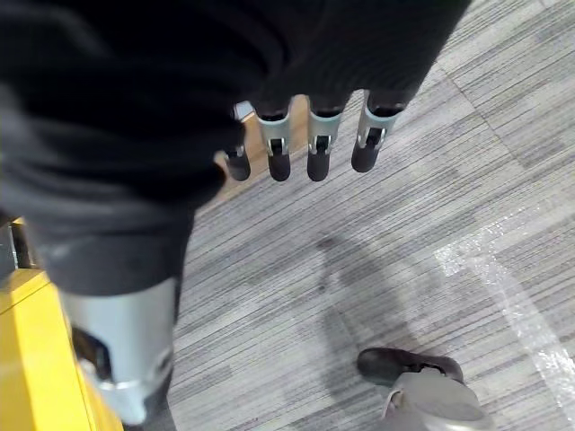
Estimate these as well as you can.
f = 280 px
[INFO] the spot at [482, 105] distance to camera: 58.5 cm
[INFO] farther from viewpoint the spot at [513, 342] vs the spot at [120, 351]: the spot at [513, 342]
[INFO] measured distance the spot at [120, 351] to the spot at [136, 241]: 2.9 cm
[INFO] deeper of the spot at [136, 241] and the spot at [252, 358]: the spot at [252, 358]
